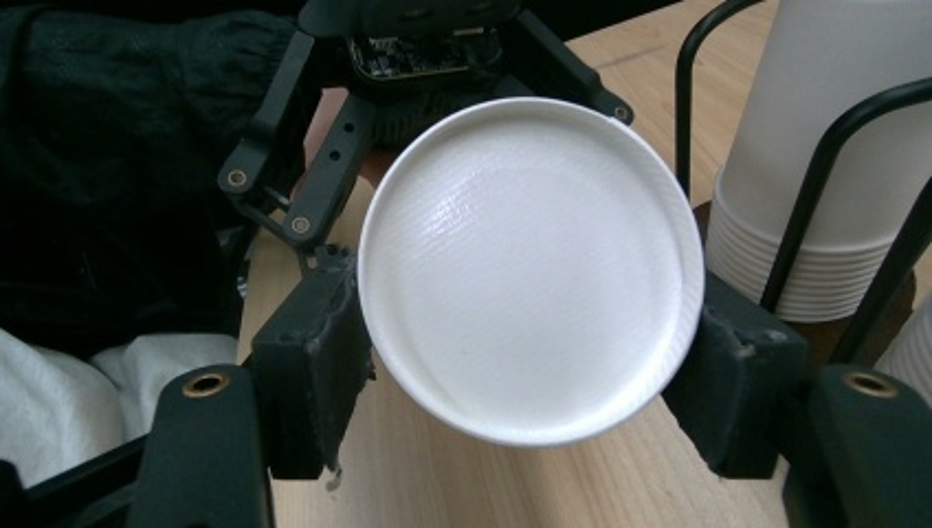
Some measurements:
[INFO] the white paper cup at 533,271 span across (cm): 5
